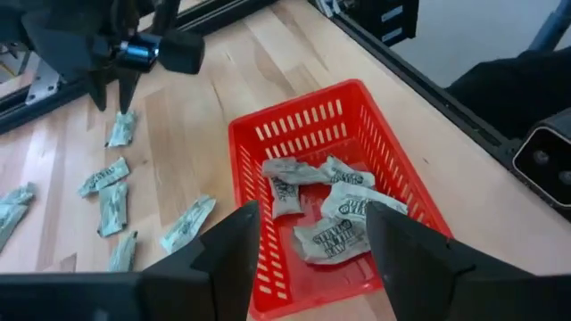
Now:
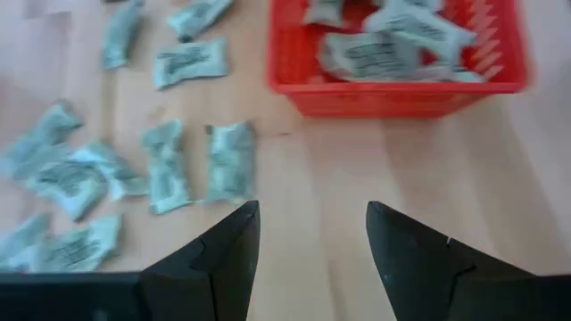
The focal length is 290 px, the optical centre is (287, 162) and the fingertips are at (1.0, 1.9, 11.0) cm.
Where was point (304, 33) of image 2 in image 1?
[276, 228]
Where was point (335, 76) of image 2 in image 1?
[310, 262]
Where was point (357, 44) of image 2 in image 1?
[319, 230]
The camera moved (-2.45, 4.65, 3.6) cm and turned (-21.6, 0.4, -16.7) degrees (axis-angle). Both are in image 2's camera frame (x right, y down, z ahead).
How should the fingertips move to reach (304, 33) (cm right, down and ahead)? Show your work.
Match in image 1: (276, 228)
Lens distortion: small
With the camera's turn undone = (276, 228) rotated by (21.6, -0.4, 16.7) degrees = (272, 113)
Disparity in y = 113 − 33 = 80 px
Pixels from centre = 113 − 162 = -49 px
Depth = (focal length × move down − pixels from centre × move ahead) ÷ disparity = (290 × 4.65 − (-49) × 3.6) ÷ 80 = (1348.5 − (-176.4)) ÷ 80 = 1524.9 ÷ 80 = 19.1 cm
Right of the camera = (x − centre x) × depth ÷ focal length = (304 − 287) × 19.1 ÷ 290 = 1.1 cm
Down from the camera = (y − centre y) × depth ÷ focal length = (33 − 162) × 19.1 ÷ 290 = -8.5 cm
Offset = (right, down, depth) − fingertips = (1.1, -8.5, 19.1) − (1.0, 1.9, 11.0) = (0.1, -10.4, 8.1) cm
Is that point where the fingertips would close? no
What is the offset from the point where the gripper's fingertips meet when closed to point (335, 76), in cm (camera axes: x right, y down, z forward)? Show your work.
Match in image 1: (310, 262)
Lens distortion: small
With the camera's turn undone = (310, 262) rotated by (21.6, -0.4, 16.7) degrees = (294, 152)
Disparity in y = 152 − 76 = 76 px
Pixels from centre = 152 − 162 = -10 px
Depth = (focal length × move down − pixels from centre × move ahead) ÷ disparity = (290 × 4.65 − (-10) × 3.6) ÷ 76 = (1348.5 − (-36)) ÷ 76 = 1384.5 ÷ 76 = 18.2 cm
Right of the camera = (x − centre x) × depth ÷ focal length = (335 − 287) × 18.2 ÷ 290 = 3.0 cm
Down from the camera = (y − centre y) × depth ÷ focal length = (76 − 162) × 18.2 ÷ 290 = -5.4 cm
Offset = (right, down, depth) − fingertips = (3.0, -5.4, 18.2) − (1.0, 1.9, 11.0) = (2.0, -7.3, 7.2) cm
Is that point where the fingertips would close? no
